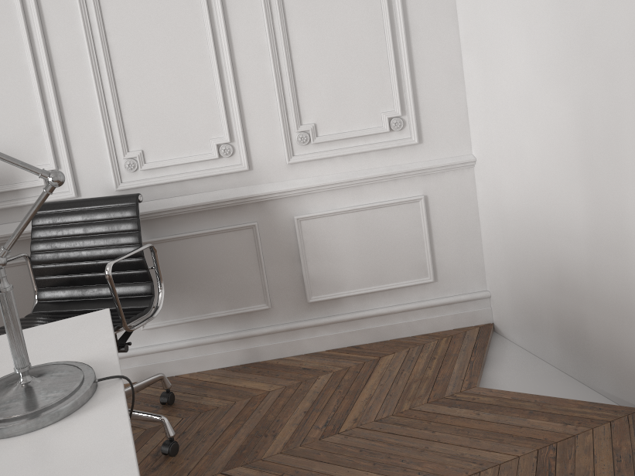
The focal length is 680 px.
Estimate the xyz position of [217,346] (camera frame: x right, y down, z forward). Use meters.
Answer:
(-0.46, 0.49, 3.18)

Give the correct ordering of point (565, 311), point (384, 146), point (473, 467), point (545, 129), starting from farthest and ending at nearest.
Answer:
point (384, 146) > point (565, 311) > point (545, 129) > point (473, 467)

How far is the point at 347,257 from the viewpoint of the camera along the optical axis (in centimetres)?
312

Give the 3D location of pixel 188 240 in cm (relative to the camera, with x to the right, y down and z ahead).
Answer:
(-57, 1, 305)

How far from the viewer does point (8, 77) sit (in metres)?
2.80

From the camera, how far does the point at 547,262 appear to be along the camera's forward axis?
2.74 m

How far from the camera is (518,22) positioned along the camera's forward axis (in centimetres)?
251

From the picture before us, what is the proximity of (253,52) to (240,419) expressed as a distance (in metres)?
1.50

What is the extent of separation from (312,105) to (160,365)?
4.48 ft

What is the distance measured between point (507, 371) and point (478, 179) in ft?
2.69

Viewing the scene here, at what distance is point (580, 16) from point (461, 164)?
3.11 ft

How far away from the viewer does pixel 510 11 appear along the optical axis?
2.54m

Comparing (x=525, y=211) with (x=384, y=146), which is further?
(x=384, y=146)

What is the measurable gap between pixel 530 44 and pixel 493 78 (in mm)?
286

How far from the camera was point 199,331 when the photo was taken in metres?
3.17

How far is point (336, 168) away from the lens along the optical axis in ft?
9.90

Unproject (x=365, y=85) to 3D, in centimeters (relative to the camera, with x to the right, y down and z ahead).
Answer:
(21, -66, 293)

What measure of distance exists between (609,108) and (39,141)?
225cm

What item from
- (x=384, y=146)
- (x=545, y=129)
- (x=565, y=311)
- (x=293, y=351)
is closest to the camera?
(x=545, y=129)

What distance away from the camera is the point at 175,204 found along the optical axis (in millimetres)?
2974

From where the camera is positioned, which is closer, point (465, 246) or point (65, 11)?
point (65, 11)

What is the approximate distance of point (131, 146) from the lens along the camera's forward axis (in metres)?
2.92
